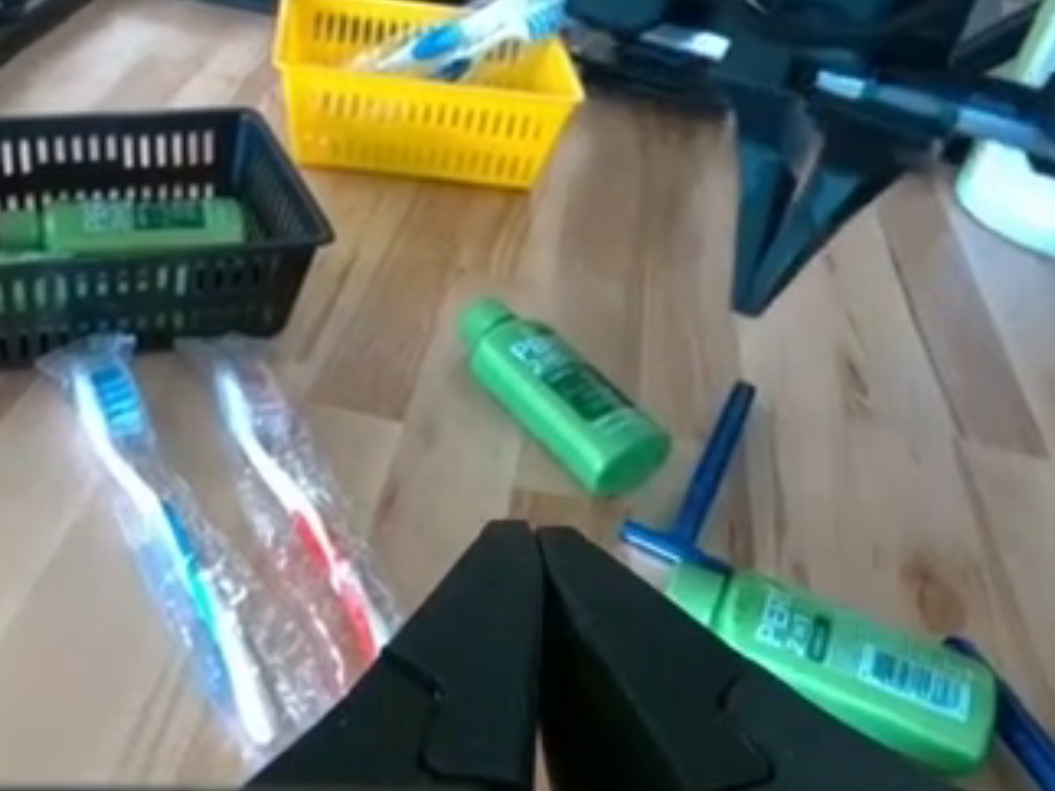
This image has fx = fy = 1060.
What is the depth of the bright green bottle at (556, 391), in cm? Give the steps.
True size ≈ 3.4 cm
Edges: (523, 425), (585, 363)
Apparent size = √((585 - 523)² + (425 - 363)²) = 88 px
Distance from the camera = focal length × true size / apparent size = 1060 × 3.4 / 88 = 41.0 cm
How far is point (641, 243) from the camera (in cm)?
53.8
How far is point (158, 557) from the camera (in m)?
0.323
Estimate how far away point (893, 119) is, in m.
0.326
